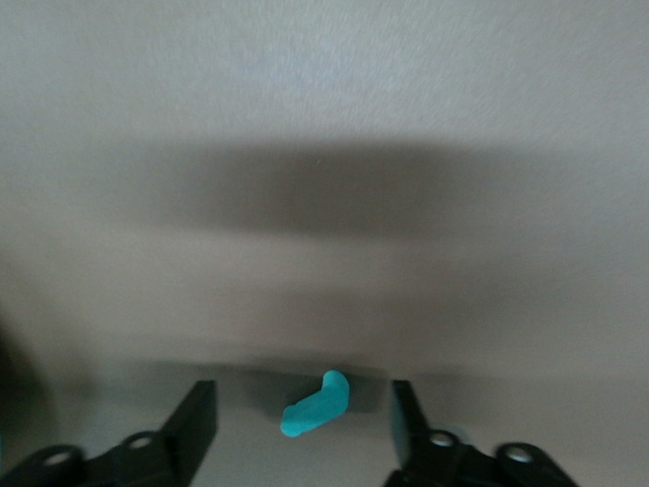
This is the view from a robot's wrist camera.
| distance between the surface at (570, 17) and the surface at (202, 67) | 4.4 inches |
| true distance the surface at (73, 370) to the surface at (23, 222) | 2.5 inches |
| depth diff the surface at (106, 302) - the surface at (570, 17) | 1.5 inches |
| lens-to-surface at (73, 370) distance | 6.4 inches |
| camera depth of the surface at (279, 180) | 5.2 inches |
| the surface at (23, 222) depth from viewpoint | 5.7 inches |
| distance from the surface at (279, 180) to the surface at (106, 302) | 3.3 inches |
